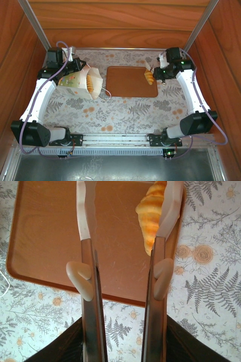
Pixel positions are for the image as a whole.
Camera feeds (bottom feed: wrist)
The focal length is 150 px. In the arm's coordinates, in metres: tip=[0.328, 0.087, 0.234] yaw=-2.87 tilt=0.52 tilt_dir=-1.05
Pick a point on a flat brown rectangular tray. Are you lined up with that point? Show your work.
Flat brown rectangular tray: pixel (49, 237)
Going straight down, the gripper lands at: (137, 291)
Gap right in the image ≈ -0.203 m
Gap up in the image ≈ 0.125 m
Image right, in the arm's axes = (cos(yaw), sin(yaw)) = (cos(-2.87), sin(-2.87)) = (-0.963, -0.268)
Image up, in the arm's axes = (-sin(yaw), cos(yaw)) = (0.268, -0.963)
Move = gap right × image right + gap up × image up = -0.203 × (-0.963, -0.268) + 0.125 × (0.268, -0.963) = (0.229, -0.066) m
Target = tip + move = (0.328, 0.087) + (0.229, -0.066) = (0.557, 0.021) m
Distance to move = √(0.229² + (-0.066)²) = 0.238 m
Lined up (within 0.02 m)? 0.238 ≥ 0.02, so no
